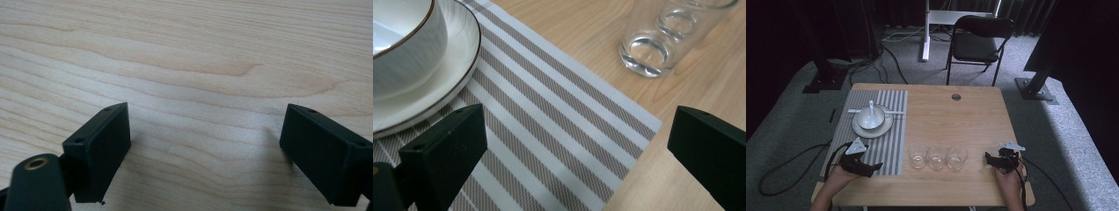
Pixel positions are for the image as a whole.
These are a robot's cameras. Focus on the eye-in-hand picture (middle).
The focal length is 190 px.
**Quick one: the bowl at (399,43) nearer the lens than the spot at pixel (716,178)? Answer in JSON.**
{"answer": false}

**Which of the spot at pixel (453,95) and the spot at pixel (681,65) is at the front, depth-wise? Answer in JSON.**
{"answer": "spot at pixel (453,95)"}

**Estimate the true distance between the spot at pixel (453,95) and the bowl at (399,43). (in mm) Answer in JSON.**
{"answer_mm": 52}

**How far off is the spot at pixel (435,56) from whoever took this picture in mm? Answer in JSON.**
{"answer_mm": 151}

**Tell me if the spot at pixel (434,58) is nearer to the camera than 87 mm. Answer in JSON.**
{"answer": false}

